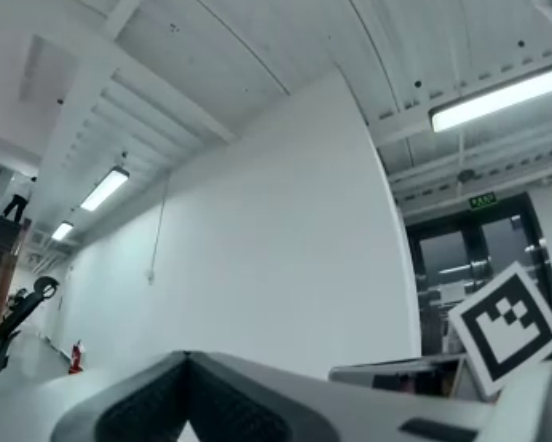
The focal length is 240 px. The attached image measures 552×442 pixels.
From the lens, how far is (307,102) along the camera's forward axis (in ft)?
5.505

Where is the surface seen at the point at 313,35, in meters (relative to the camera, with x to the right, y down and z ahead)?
(0.322, -1.199, 1.445)

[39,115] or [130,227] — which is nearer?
[130,227]

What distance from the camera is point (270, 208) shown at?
4.914ft

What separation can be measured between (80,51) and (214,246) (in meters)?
1.586

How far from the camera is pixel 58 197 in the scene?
8.498ft

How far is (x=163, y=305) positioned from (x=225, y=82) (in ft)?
5.941

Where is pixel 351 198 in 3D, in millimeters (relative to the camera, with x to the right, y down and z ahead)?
(377, -110, 1245)

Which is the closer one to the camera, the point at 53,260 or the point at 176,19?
the point at 176,19

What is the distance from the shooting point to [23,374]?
125.8cm

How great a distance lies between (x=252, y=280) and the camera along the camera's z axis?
4.464 ft

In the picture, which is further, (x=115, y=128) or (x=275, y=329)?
(x=115, y=128)

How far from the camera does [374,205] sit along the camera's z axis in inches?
46.22

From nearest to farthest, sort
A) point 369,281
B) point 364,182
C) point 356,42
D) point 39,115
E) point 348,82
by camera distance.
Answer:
point 369,281 → point 364,182 → point 356,42 → point 348,82 → point 39,115

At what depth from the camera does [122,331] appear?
1854 millimetres

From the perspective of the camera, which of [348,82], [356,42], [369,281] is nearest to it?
[369,281]

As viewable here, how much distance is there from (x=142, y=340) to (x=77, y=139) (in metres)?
2.122

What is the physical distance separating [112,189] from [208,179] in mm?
1107

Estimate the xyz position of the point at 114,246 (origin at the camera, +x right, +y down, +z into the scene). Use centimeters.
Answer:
(-211.5, 33.4, 267.5)

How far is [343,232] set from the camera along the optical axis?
119.8 centimetres

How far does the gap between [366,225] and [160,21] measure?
5.474 feet

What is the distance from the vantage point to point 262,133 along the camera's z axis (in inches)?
71.32

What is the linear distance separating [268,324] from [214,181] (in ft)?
4.018
